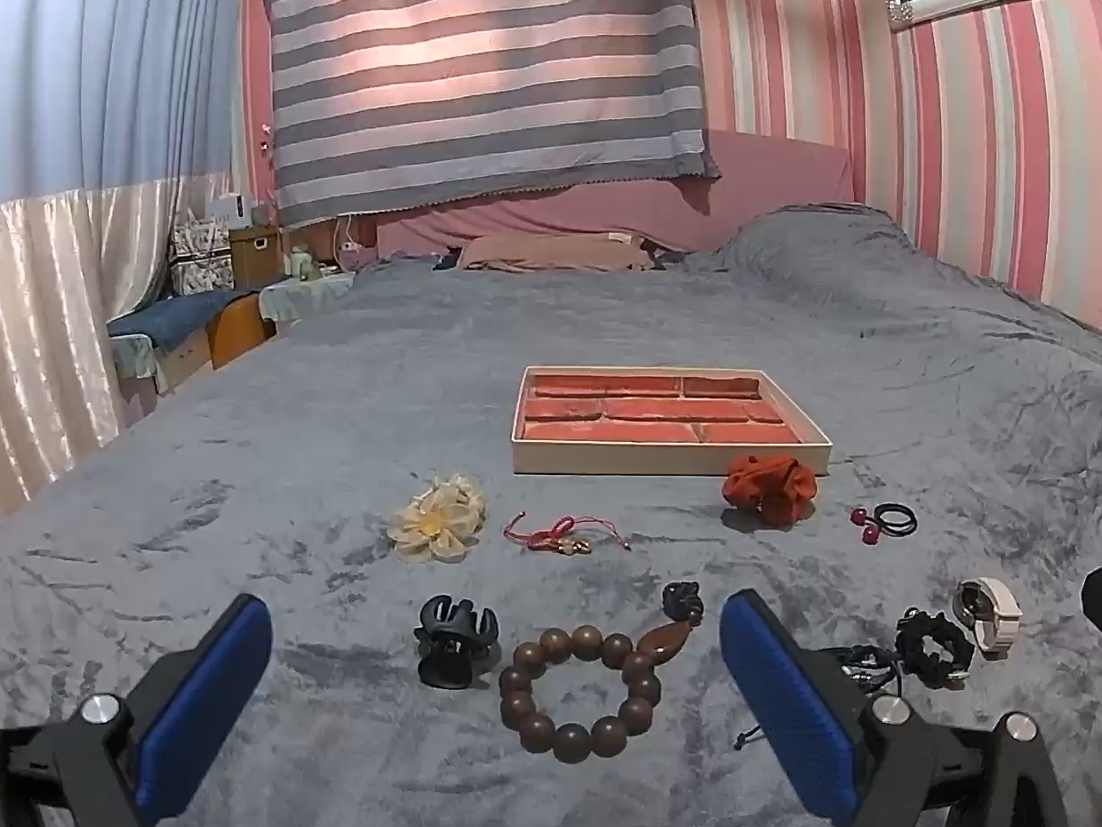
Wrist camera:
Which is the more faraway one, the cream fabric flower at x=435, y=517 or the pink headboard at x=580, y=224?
The pink headboard
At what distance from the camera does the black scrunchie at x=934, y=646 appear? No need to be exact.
27cm
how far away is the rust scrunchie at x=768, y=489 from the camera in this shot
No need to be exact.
40cm
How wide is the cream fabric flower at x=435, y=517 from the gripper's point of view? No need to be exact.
8cm
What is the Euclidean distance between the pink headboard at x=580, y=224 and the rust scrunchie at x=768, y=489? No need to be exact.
180cm
